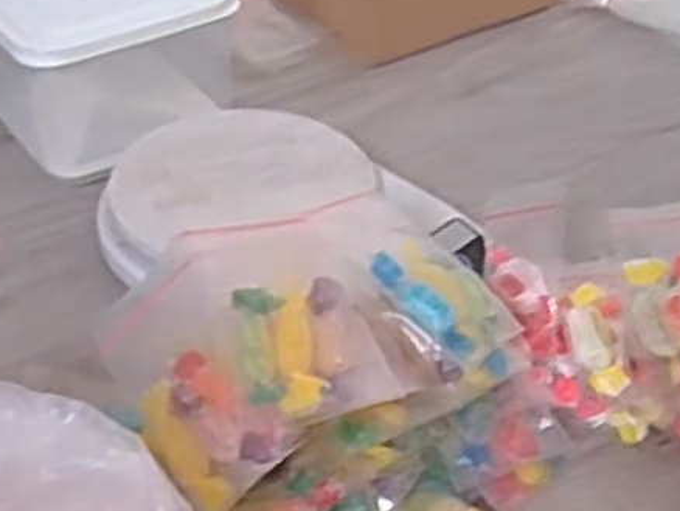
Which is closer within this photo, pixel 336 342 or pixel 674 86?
pixel 336 342

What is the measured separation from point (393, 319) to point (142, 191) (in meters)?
0.187

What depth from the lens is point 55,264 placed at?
55.8 centimetres

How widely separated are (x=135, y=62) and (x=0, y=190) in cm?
14.0

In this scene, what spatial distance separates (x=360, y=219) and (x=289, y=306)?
0.056 metres

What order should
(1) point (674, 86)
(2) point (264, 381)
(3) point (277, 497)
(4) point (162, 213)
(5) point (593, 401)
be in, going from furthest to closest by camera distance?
(1) point (674, 86)
(4) point (162, 213)
(5) point (593, 401)
(3) point (277, 497)
(2) point (264, 381)

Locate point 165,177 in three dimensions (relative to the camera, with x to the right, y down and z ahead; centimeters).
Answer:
(-8.9, -4.0, 55.7)

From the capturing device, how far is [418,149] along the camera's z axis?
0.648 meters

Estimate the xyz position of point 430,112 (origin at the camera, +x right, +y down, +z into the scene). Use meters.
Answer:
(0.057, -0.089, 0.684)

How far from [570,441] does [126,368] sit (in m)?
0.191

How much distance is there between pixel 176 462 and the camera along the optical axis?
38.6cm

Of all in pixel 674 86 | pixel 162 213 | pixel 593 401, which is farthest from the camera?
pixel 674 86

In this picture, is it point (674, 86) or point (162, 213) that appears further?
point (674, 86)

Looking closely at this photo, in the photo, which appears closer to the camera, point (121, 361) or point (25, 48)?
point (121, 361)

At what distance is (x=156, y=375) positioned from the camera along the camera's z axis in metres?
0.402

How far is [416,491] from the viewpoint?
0.426m

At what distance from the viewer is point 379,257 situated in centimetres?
41.9

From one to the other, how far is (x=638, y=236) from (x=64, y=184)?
1.035ft

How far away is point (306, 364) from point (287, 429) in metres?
0.023

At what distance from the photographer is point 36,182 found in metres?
0.616

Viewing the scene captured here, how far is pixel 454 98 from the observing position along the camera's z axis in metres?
0.700

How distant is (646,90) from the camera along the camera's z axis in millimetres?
713

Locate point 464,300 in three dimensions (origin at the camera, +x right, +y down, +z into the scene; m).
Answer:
(0.048, 0.017, 0.423)
